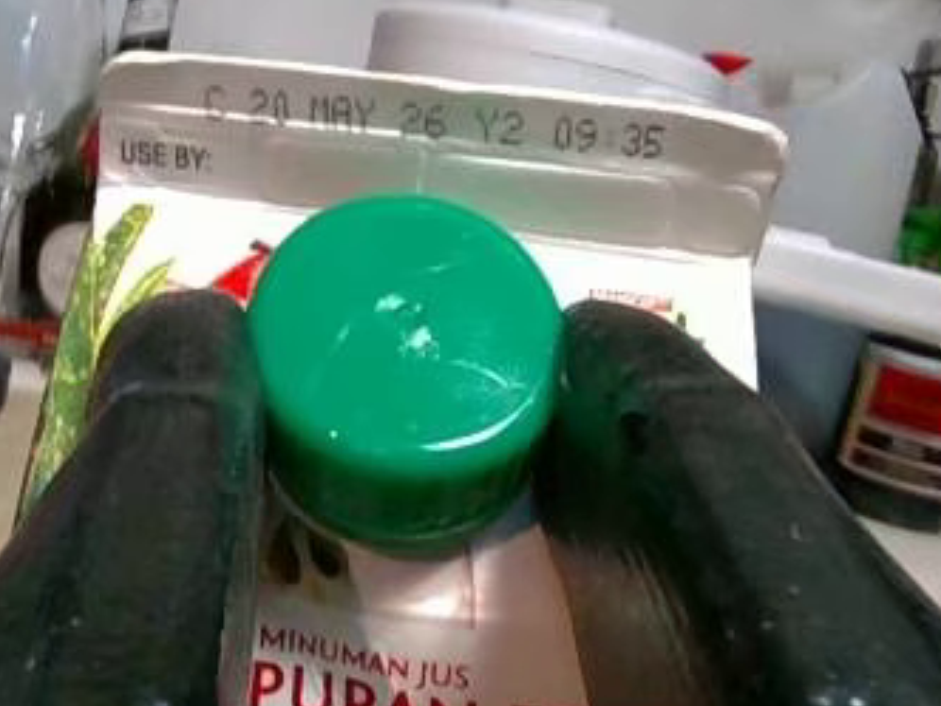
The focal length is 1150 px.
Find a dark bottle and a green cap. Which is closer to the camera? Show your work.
Dark bottle: at (55, 216), depth ≈ 59.6 cm
Green cap: at (406, 321), depth ≈ 9.5 cm
Depths: 9.5 < 59.6
Closer to the camera: green cap
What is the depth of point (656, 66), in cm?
53.7
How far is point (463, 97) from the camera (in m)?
0.119
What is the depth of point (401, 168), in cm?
12.1
